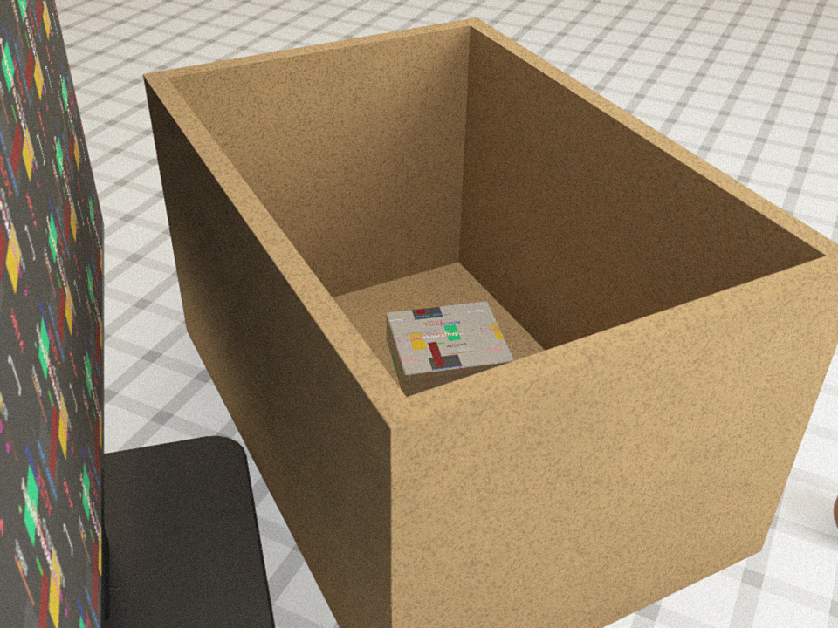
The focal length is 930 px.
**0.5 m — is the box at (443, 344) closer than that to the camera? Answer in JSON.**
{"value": false}

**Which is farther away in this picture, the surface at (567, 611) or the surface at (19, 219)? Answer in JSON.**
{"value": "surface at (567, 611)"}

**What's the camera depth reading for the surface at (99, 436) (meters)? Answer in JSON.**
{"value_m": 0.524}

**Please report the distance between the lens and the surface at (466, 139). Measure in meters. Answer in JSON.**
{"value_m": 0.763}

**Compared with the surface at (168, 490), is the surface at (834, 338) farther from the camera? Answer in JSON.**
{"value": false}

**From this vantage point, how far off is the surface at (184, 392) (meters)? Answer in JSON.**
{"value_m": 0.699}

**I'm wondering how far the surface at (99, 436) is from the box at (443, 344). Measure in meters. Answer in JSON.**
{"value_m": 0.270}

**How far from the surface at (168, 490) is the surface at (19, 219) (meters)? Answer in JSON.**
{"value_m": 0.272}

